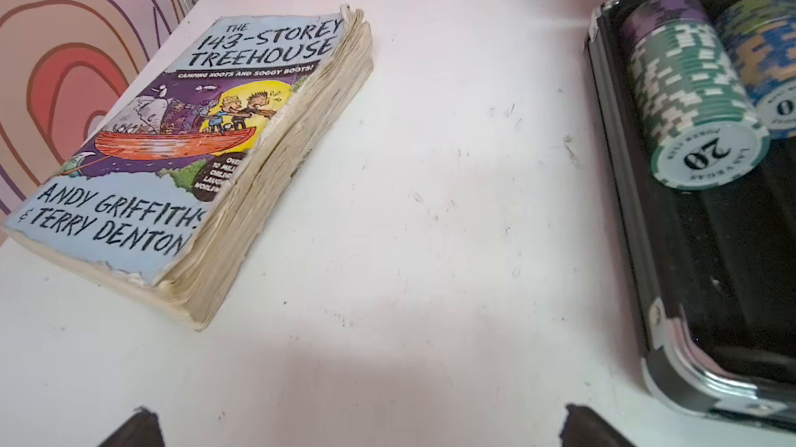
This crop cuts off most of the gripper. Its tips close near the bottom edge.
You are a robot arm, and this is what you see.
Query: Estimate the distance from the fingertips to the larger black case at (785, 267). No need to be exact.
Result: 0.18 m.
